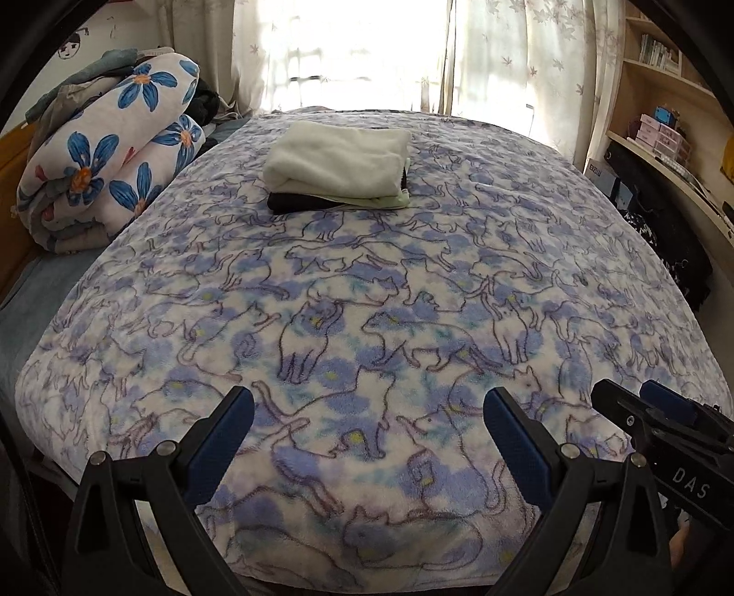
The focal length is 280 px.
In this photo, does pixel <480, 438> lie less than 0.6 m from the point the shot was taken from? yes
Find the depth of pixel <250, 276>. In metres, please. about 0.381 m
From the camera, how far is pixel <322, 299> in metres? about 0.354 m
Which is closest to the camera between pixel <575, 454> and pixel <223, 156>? pixel <575, 454>
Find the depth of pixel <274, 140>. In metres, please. about 0.759 m
